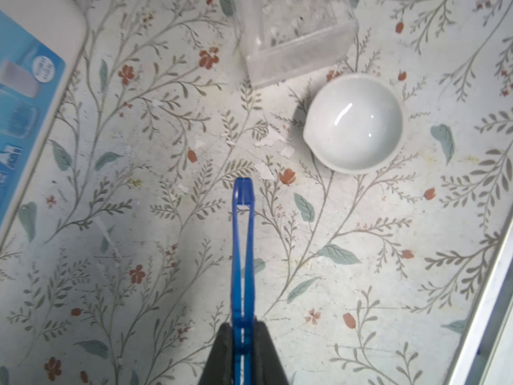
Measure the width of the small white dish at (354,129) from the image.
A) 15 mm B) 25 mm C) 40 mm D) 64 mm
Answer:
D
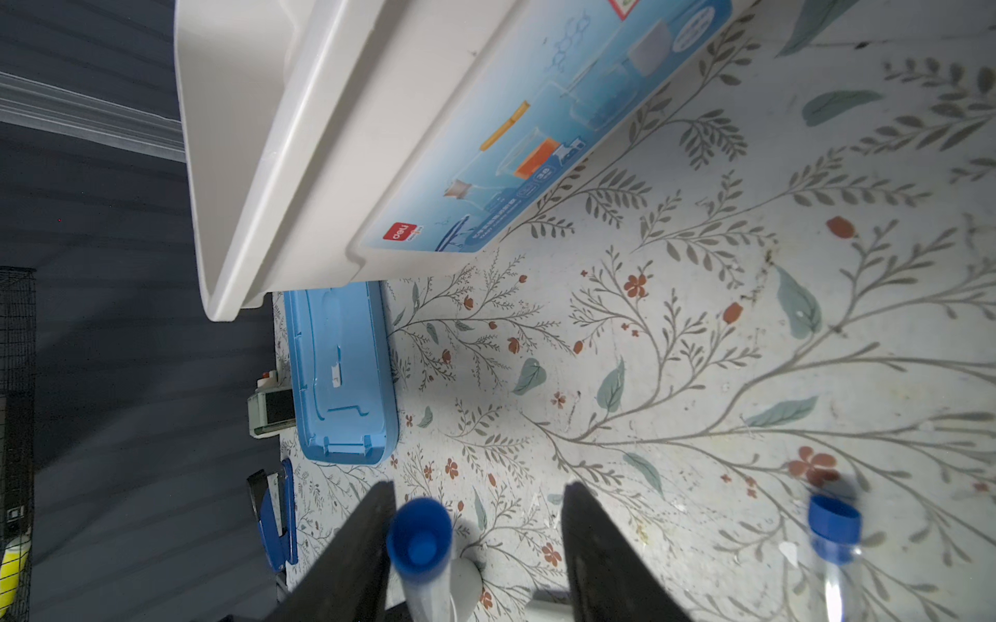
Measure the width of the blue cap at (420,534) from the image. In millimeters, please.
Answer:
14 mm
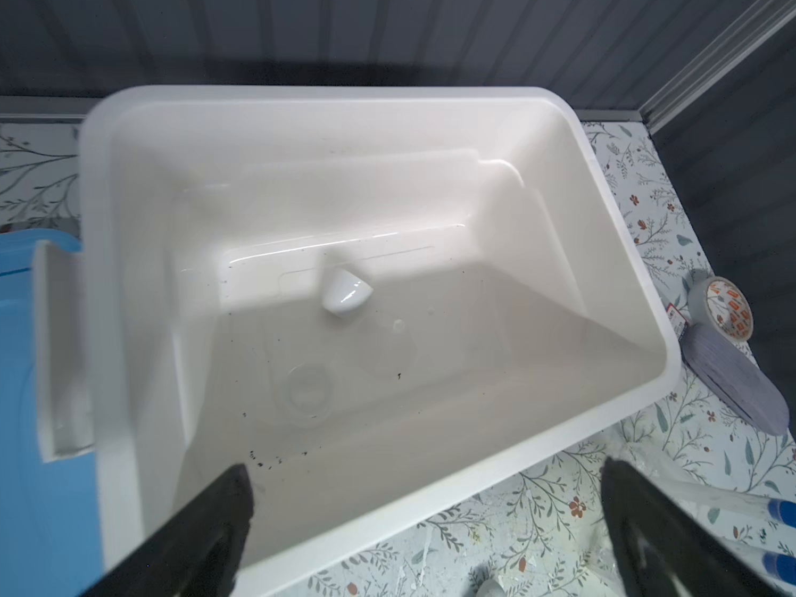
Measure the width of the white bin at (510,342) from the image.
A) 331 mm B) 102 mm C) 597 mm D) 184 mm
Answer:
A
